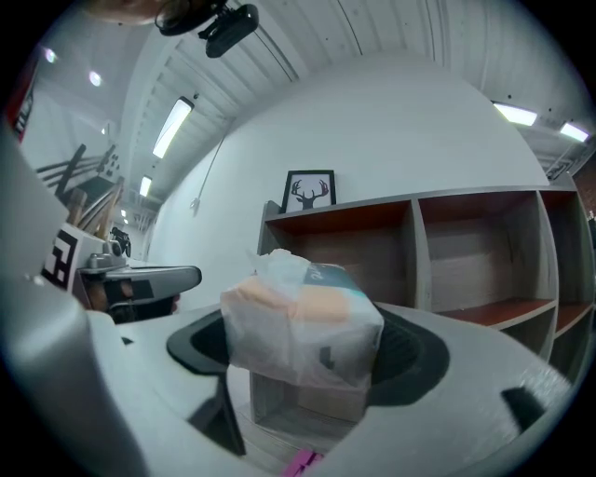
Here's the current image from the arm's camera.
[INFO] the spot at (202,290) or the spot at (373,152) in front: spot at (373,152)
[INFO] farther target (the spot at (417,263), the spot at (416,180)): spot at (416,180)
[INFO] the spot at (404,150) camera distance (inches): 13
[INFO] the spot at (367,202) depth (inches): 9
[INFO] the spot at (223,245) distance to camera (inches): 26
